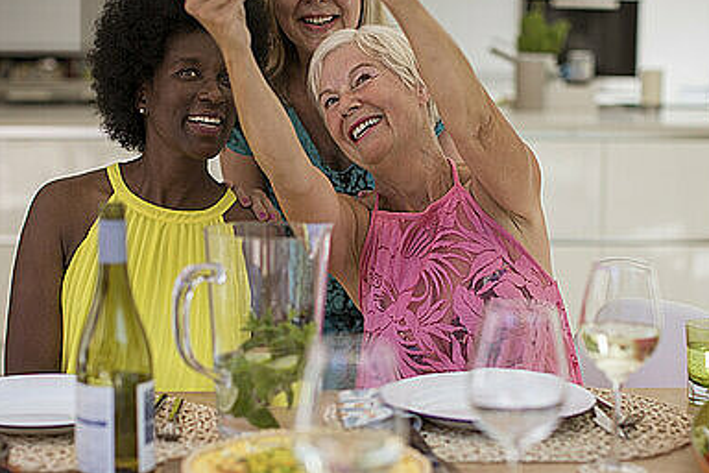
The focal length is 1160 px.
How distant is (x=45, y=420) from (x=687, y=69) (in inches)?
166

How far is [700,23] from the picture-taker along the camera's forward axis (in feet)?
16.0

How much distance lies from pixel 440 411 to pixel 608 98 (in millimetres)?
3897

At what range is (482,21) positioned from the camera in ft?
16.0

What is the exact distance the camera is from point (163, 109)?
179cm

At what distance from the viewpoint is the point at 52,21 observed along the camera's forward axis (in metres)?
4.28

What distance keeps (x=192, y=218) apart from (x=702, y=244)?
237cm

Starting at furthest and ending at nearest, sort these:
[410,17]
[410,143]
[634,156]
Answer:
1. [634,156]
2. [410,143]
3. [410,17]

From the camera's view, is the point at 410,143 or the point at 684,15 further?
the point at 684,15

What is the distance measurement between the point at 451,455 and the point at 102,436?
35 cm

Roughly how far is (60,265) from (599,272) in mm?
957

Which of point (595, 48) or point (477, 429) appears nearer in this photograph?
point (477, 429)

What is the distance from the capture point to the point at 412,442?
1.17 metres

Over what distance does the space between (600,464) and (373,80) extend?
77 cm

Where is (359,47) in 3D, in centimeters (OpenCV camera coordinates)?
(1, -28, 171)

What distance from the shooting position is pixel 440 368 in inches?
64.9

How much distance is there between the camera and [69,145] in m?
3.64

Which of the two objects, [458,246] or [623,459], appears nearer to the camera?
[623,459]

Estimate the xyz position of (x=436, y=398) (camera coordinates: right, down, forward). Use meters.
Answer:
(0.09, 0.18, 1.30)

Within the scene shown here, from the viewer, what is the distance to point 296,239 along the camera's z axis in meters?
1.10

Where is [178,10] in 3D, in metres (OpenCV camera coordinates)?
(-0.27, -0.34, 1.79)

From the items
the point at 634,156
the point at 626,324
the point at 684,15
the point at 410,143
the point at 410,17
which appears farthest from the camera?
the point at 684,15

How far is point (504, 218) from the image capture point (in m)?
1.73
